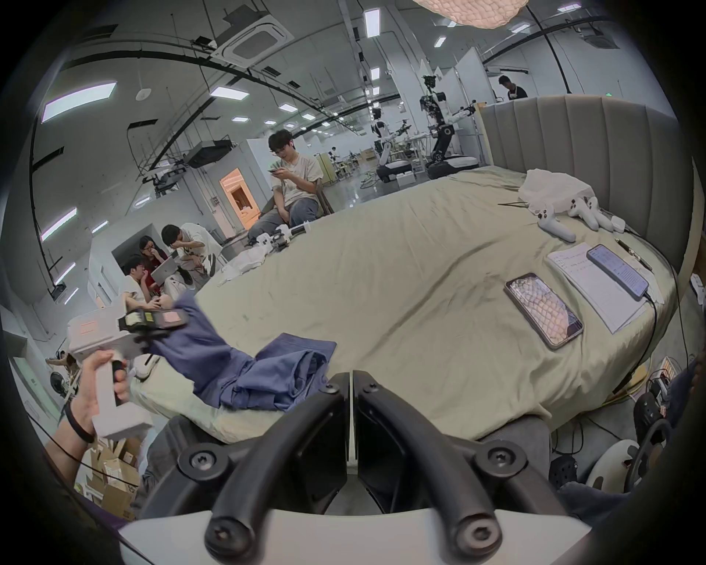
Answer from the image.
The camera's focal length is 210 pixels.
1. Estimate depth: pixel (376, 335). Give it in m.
Approx. 0.343 m.
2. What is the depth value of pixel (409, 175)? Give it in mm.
Approx. 3143 mm.
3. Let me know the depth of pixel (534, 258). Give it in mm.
Approx. 316 mm.
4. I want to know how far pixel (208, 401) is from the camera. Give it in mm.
Approx. 285 mm.
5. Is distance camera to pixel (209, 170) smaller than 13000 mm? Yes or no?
Yes.
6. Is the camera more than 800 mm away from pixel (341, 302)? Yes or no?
No.
